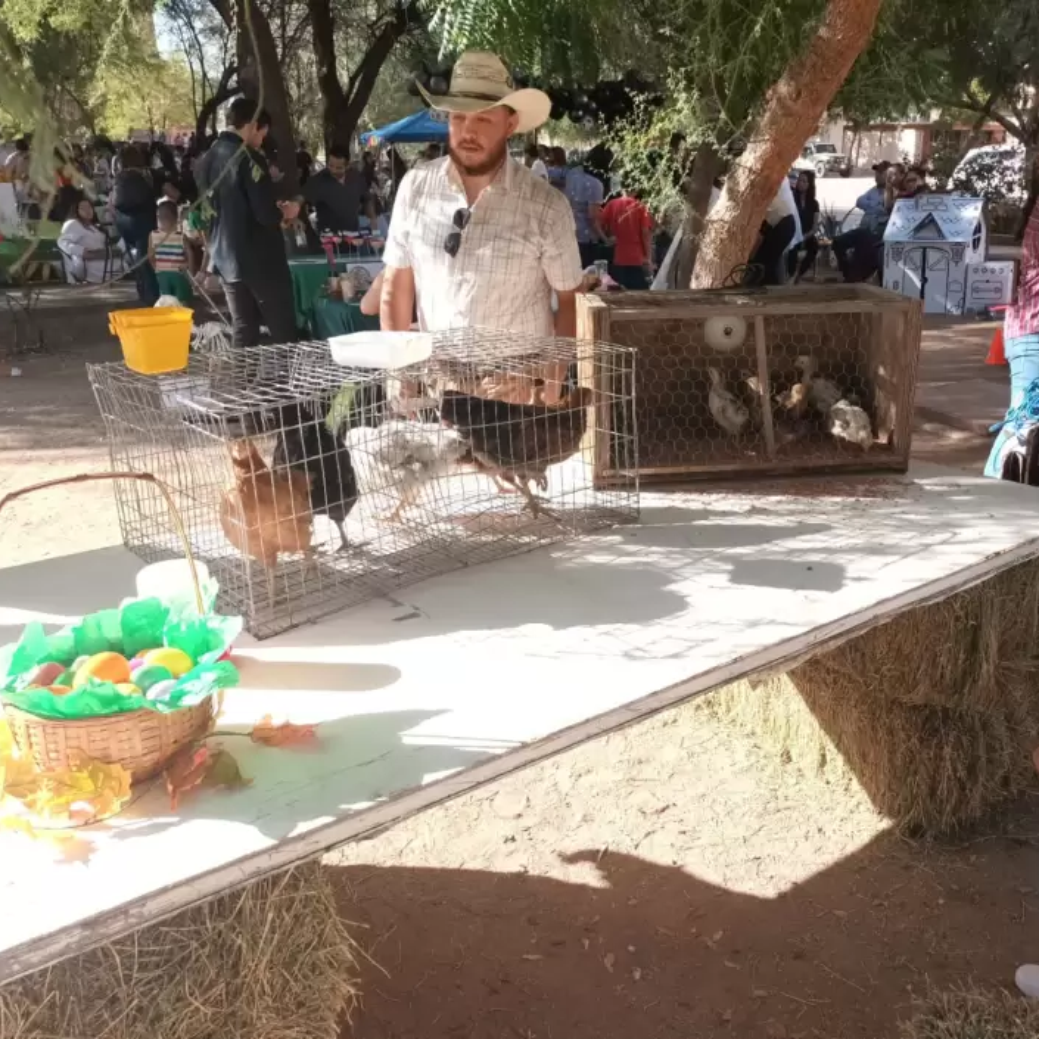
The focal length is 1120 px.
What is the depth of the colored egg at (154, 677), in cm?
143.2
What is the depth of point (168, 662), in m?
1.470
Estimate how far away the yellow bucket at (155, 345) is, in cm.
196.2
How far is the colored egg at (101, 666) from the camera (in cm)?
145.3
